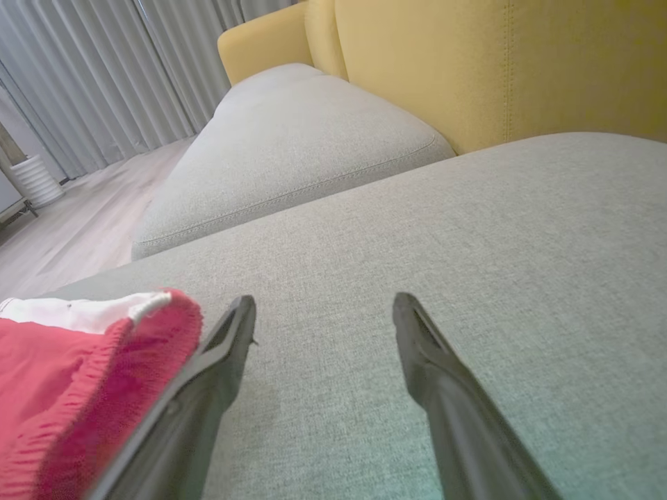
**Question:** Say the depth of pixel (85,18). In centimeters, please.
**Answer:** ~288.6 cm

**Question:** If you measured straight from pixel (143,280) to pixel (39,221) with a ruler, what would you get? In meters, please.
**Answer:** ~2.825 m

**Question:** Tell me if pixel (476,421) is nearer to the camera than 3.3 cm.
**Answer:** nope

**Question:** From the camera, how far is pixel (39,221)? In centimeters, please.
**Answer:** ~234.1 cm

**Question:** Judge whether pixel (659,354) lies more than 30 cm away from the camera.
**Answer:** nope

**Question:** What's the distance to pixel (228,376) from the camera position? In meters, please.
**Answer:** ~0.080 m

